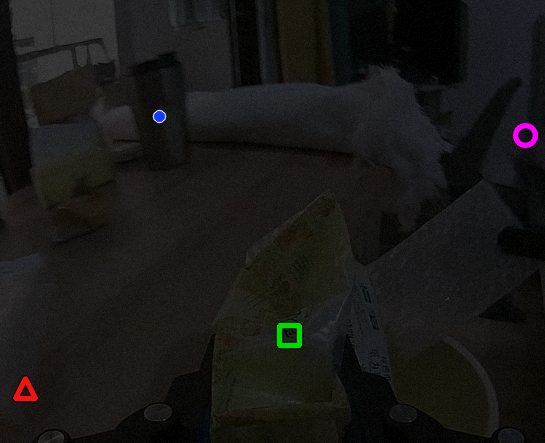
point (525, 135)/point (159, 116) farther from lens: point (525, 135)
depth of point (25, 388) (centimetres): 18.6
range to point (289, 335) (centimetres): 9.7
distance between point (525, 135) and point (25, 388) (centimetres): 229.3
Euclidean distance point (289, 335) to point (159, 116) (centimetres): 46.1
